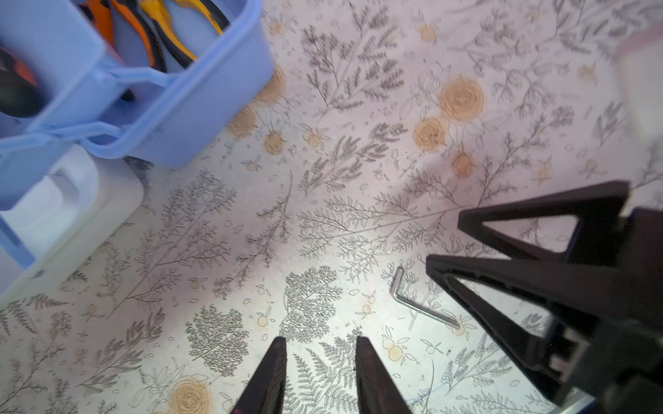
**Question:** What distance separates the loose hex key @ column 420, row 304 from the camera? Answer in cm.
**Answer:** ~20.4 cm

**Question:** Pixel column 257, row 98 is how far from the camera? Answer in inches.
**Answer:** ~8.8 in

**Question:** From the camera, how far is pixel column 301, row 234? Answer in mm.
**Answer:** ~214 mm

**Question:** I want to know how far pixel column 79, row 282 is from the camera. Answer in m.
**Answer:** ~0.227 m

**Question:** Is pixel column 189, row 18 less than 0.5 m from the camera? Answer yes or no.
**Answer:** yes

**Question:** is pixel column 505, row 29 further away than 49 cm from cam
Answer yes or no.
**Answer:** no

